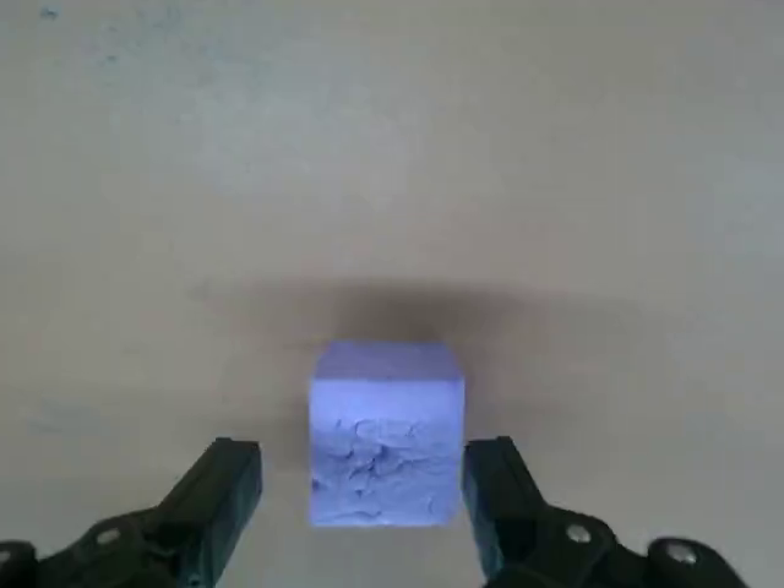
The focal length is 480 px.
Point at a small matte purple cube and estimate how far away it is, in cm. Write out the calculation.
Location: (387, 401)
Edges: (310, 433), (462, 433)
Apparent size = 462 - 310 = 152 px
True size ≈ 5.6 cm
Depth = focal length × true size / apparent size = 480 × 5.6 / 152 = 17.7 cm
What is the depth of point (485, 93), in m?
0.214
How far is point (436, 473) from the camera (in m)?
0.177
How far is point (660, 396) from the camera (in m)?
0.239
